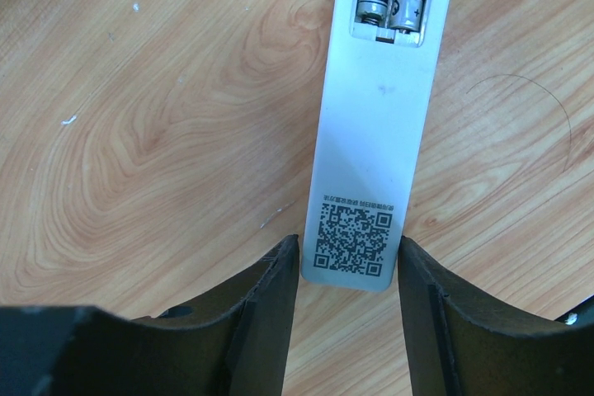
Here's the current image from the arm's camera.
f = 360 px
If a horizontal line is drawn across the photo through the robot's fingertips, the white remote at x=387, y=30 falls above it.
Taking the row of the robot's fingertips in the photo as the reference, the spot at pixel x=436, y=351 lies below it.
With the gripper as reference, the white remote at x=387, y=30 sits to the right.
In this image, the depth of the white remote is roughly 0.112 m.
